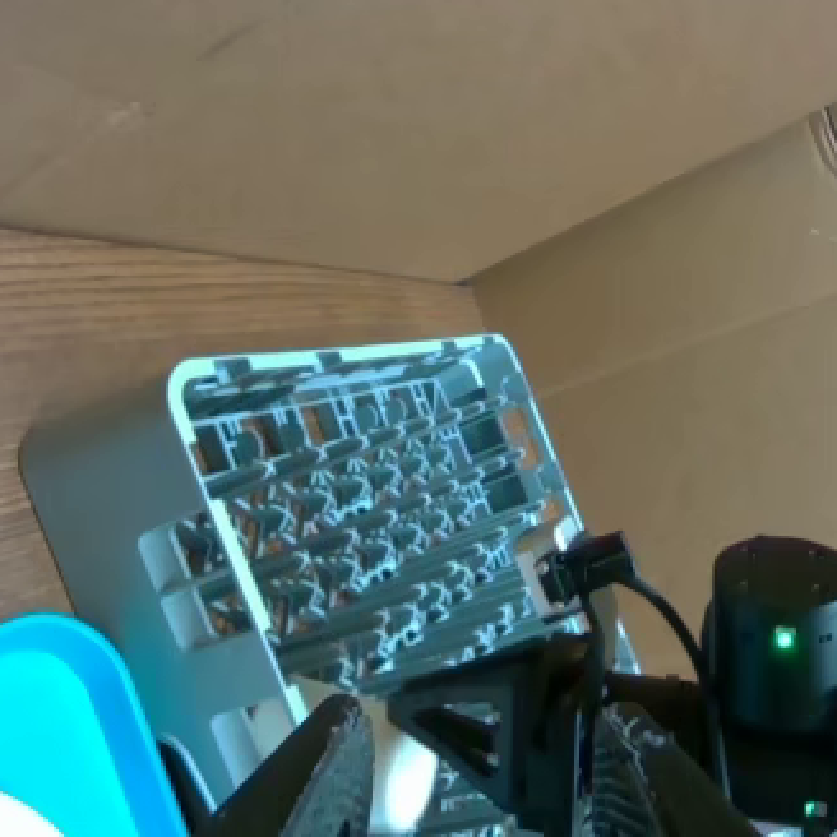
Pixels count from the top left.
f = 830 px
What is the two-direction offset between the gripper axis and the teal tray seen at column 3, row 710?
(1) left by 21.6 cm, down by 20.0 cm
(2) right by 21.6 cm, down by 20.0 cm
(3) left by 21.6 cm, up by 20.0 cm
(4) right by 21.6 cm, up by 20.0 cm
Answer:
1
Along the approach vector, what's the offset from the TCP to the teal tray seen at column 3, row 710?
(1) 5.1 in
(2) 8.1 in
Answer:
2
